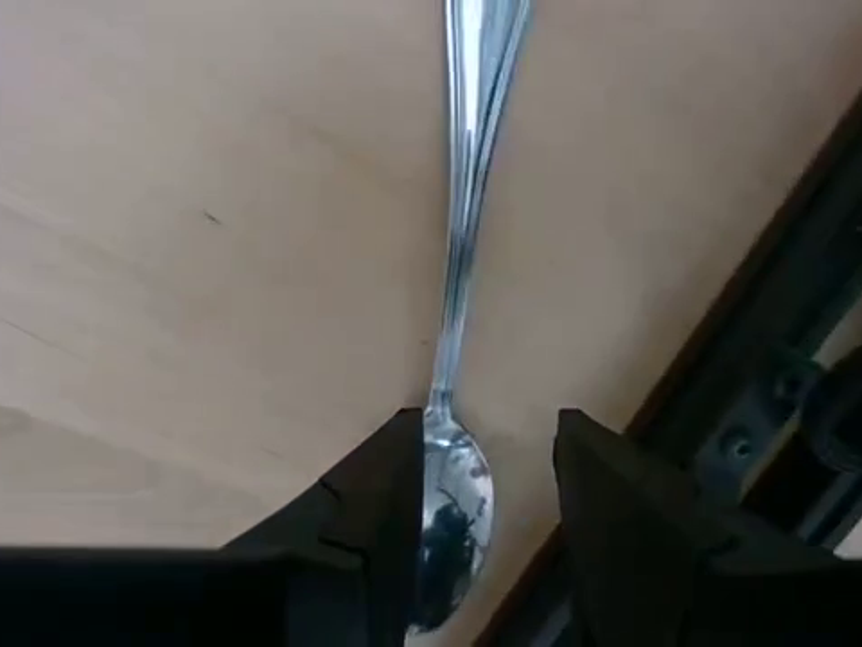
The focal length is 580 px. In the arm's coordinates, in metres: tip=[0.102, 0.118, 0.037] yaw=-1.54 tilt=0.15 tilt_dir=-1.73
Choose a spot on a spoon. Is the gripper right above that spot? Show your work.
Spoon: pixel (460, 270)
Spot straight below the gripper: (453, 336)
Offset right in the picture ~ 0.002 m
Offset up in the picture ~ 0.018 m
Picture right, in the arm's axes = (cos(yaw), sin(yaw)) = (cos(-1.54), sin(-1.54)) = (0.031, -1.000)
Picture up, in the arm's axes = (-sin(yaw), cos(yaw)) = (1.000, 0.031)
Move = offset right * picture right + offset up * picture up = 0.002 * (0.031, -1.000) + 0.018 * (1.000, 0.031) = (0.018, -0.001) m
Target = tip + move = (0.102, 0.118) + (0.018, -0.001) = (0.120, 0.117) m
Length of the move = sqrt(0.018**2 + (-0.001)**2) = 0.018 m
Lined up (within 0.02 m)? 0.018 < 0.02, so yes
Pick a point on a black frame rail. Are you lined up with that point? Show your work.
Black frame rail: pixel (773, 297)
Spot straight below the gripper: (453, 336)
Offset right in the picture ~ 0.076 m
Offset up in the picture ~ 0.012 m
Picture right, in the arm's axes = (cos(yaw), sin(yaw)) = (cos(-1.54), sin(-1.54)) = (0.031, -1.000)
Picture up, in the arm's axes = (-sin(yaw), cos(yaw)) = (1.000, 0.031)
Move = offset right * picture right + offset up * picture up = 0.076 * (0.031, -1.000) + 0.012 * (1.000, 0.031) = (0.014, -0.076) m
Target = tip + move = (0.102, 0.118) + (0.014, -0.076) = (0.116, 0.042) m
Length of the move = sqrt(0.014**2 + (-0.076)**2) = 0.077 m
Lined up (within 0.02 m)? 0.077 >= 0.02, so no
